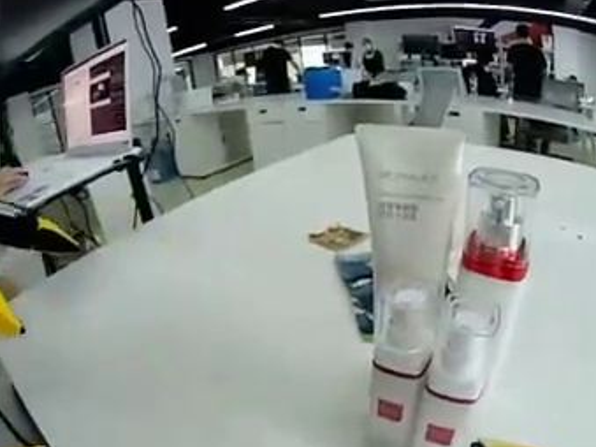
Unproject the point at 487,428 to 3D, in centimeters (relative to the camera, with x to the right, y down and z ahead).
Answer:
(13.9, 13.6, 20.9)

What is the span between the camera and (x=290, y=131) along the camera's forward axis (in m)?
2.916

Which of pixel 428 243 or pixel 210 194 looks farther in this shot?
pixel 210 194

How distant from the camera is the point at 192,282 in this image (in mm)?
446

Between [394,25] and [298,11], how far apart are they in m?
1.461

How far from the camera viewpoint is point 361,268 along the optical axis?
16.96 inches

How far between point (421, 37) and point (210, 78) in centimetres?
317.1

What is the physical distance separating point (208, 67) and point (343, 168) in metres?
5.129

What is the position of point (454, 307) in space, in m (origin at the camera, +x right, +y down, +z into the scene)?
(0.071, 0.035, 0.154)

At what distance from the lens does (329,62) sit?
5.392 m

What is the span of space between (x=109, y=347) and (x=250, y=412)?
184 mm

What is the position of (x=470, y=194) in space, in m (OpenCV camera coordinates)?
(0.092, -0.018, 0.185)

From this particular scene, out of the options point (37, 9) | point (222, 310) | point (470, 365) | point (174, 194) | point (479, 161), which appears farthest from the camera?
point (174, 194)

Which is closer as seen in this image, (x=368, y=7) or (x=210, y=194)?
(x=210, y=194)

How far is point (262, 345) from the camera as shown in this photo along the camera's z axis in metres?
0.321

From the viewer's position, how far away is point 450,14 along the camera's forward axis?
4914mm

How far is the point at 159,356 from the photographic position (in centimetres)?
31.8

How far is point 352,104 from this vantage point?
278.1cm

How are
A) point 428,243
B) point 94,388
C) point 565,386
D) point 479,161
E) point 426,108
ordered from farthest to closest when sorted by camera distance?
point 426,108
point 479,161
point 94,388
point 565,386
point 428,243

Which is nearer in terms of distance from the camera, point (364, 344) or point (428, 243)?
point (428, 243)

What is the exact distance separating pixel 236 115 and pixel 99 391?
12.769ft

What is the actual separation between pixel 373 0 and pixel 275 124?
147.37 inches

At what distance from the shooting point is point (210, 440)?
22.6 centimetres
